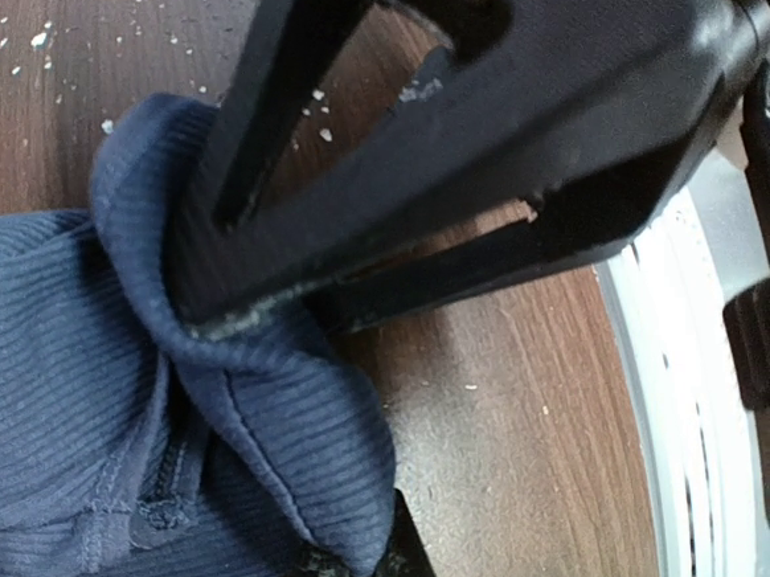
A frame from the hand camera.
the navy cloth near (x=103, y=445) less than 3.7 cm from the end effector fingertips No
